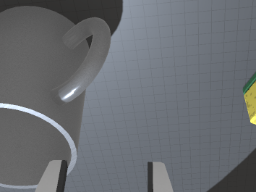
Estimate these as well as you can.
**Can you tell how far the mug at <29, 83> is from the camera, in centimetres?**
The mug at <29, 83> sits about 22.4 centimetres away.

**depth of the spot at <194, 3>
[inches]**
10.7 inches, roughly.

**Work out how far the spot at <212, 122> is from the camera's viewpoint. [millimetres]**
About 345 millimetres.

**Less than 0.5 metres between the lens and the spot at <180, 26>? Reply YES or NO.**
YES

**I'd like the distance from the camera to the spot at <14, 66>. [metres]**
Looks like 0.231 metres.

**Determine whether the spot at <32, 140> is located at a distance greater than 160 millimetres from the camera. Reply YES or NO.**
YES

